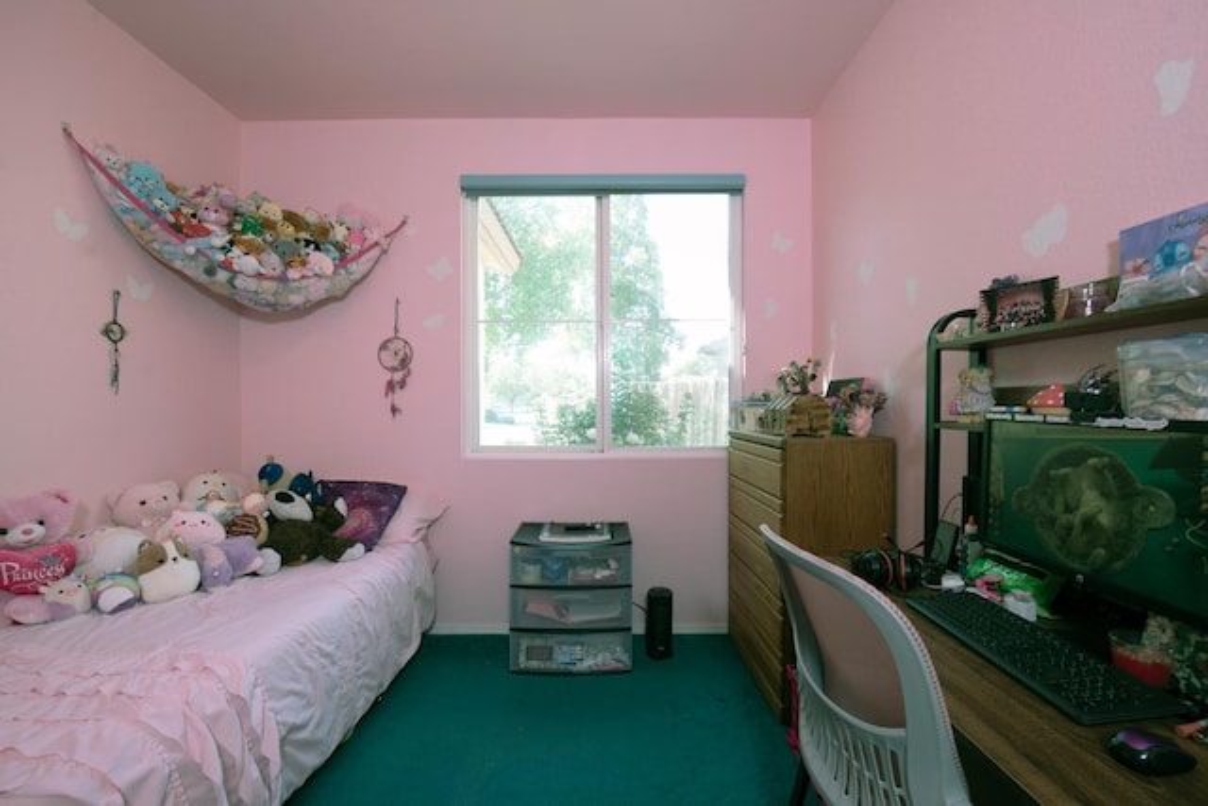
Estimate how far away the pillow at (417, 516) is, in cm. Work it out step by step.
Edge pixels: (418, 486), (383, 547)
Real size ≈ 34.7 cm
Apparent size = √((418 − 383)² + (547 − 486)²) = 70 px
Focal length ≈ 480 px
Distance from the camera = focal length × real size ÷ apparent size = 480 × 34.7 ÷ 70 = 237.9 cm
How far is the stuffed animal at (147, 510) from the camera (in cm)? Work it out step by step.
Edge pixels: (107, 504), (179, 504)
Real size ≈ 28.1 cm
Apparent size = 179 − 107 = 72 px
Distance from the camera = focal length × real size ÷ apparent size = 480 × 28.1 ÷ 72 = 187.3 cm
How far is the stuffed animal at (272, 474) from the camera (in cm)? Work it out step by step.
Edge pixels: (266, 455), (266, 494)
Real size ≈ 18.4 cm
Apparent size = 494 − 455 = 39 px
Distance from the camera = focal length × real size ÷ apparent size = 480 × 18.4 ÷ 39 = 226.5 cm
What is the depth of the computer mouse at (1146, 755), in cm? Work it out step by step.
Edge pixels: (1107, 740), (1193, 768)
Real size ≈ 12.3 cm
Apparent size = √((1193 − 1107)² + (768 − 740)²) = 90 px
Distance from the camera = focal length × real size ÷ apparent size = 480 × 12.3 ÷ 90 = 65.6 cm
